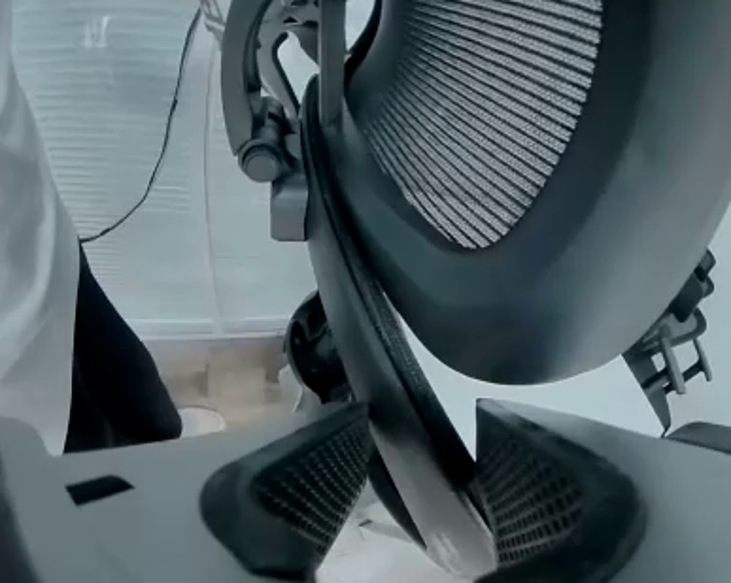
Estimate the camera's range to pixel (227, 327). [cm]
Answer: 110.9 centimetres.
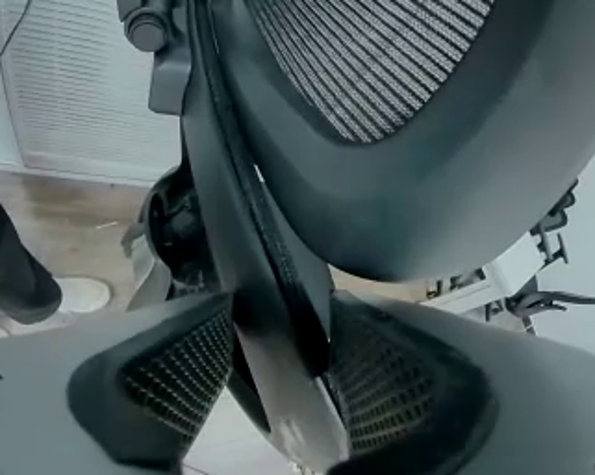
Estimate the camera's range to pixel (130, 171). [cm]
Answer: 112.5 centimetres.
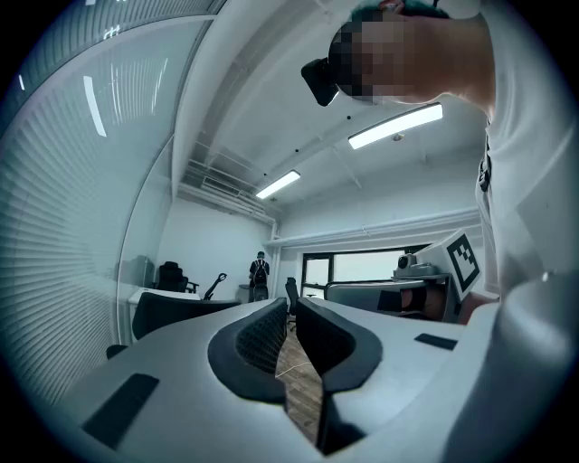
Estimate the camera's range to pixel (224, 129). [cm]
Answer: 201.3 centimetres.
